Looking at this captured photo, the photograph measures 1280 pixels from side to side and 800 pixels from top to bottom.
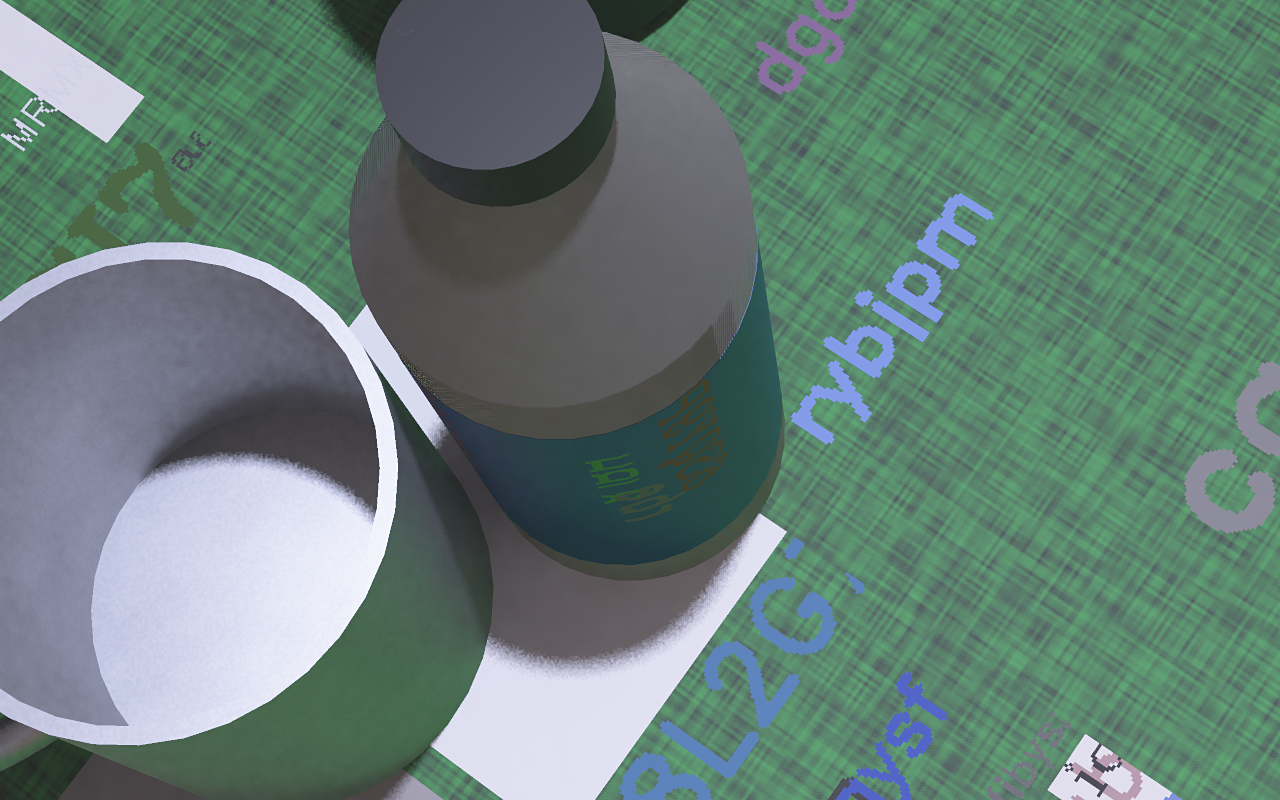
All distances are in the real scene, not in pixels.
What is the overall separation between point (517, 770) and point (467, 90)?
18.9cm

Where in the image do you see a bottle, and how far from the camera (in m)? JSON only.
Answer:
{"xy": [572, 279], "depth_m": 0.319}

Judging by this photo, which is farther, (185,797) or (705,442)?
(185,797)

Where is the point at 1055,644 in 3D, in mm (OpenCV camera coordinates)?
(81, 47, 442)

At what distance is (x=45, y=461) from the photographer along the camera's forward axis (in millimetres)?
425

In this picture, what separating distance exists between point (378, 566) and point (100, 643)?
0.118m

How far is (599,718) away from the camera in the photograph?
44.7cm

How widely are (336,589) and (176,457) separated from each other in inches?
1.76

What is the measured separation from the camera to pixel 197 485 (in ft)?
1.525

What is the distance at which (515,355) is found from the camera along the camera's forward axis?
32.9cm

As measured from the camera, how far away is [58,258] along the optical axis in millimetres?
487

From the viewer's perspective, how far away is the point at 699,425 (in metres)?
0.372

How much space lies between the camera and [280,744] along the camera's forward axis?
0.385 m

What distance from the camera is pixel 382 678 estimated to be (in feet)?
1.291

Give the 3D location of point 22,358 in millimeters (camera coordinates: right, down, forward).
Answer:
(-107, -7, 395)

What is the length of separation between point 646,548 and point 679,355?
0.321 feet

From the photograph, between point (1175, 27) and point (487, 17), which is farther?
point (1175, 27)
